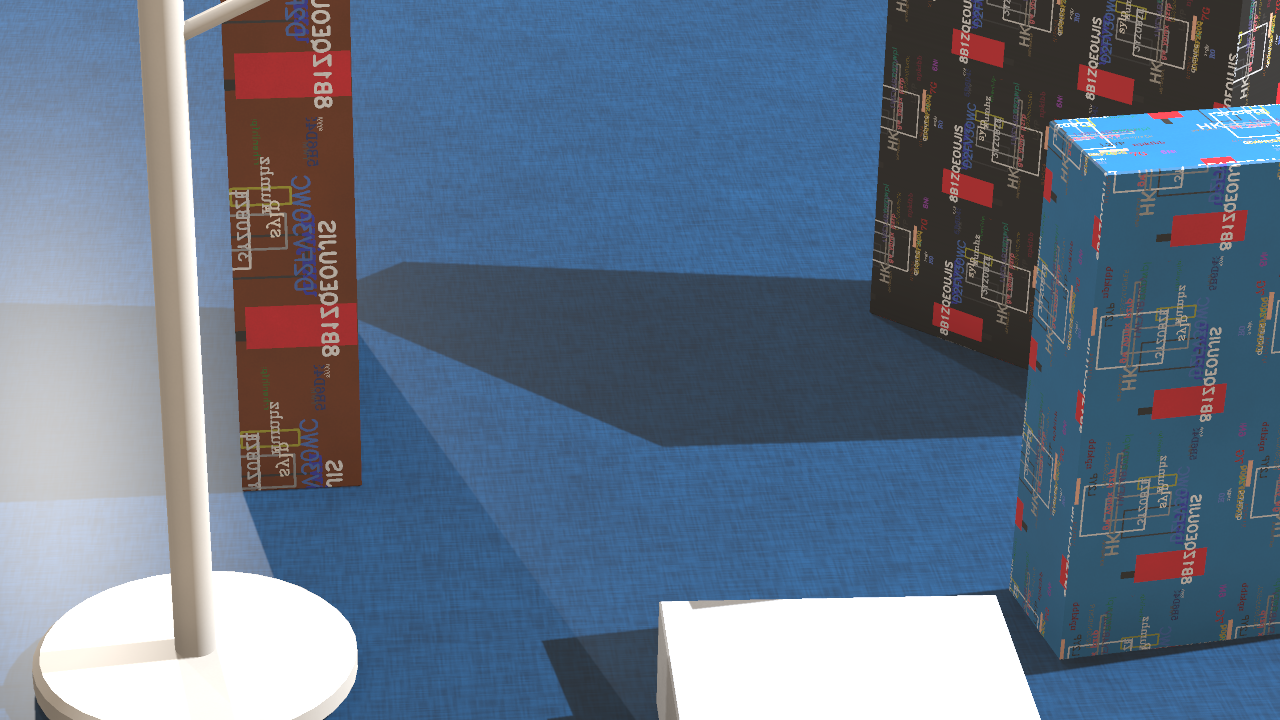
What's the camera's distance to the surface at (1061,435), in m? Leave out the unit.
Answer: 1.159
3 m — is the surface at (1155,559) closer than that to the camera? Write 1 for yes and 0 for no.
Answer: 1
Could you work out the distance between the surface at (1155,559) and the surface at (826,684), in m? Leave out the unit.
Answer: 0.177
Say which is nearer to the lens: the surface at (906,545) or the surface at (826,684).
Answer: surface at (826,684)
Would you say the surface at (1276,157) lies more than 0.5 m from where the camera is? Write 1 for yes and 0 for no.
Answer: 1
